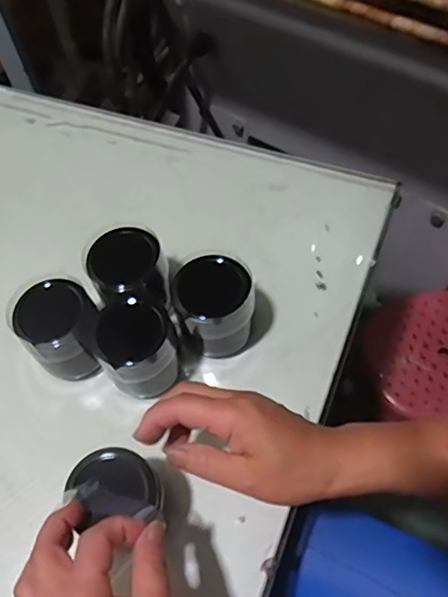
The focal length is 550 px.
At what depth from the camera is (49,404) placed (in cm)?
47.9

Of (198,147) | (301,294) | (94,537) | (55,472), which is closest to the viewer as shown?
(94,537)

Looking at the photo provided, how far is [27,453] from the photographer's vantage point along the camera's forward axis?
0.460m

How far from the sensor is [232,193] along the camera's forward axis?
567mm

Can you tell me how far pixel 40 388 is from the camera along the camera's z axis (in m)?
0.486

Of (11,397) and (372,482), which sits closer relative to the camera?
(372,482)

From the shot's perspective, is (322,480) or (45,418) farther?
(45,418)

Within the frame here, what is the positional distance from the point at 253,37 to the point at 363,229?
1.278 ft

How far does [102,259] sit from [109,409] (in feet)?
0.428

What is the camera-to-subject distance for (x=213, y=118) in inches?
37.50

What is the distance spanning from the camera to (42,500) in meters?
0.439

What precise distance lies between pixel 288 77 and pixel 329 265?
0.400 metres

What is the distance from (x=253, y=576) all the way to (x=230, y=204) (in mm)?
344

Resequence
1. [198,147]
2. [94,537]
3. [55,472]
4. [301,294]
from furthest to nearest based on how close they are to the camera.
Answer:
[198,147]
[301,294]
[55,472]
[94,537]

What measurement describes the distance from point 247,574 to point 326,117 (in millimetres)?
642

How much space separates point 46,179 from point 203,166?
0.174m

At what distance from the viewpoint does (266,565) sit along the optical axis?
15.69 inches

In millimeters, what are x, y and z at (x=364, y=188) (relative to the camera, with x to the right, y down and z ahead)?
(140, -109, 560)

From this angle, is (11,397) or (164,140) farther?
(164,140)

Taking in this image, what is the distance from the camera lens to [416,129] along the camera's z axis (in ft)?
2.405

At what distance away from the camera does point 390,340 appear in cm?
86.2

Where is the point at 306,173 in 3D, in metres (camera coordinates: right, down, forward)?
(0.084, -0.127, 0.570)

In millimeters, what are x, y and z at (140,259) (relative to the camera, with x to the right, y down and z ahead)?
(-71, -32, 465)
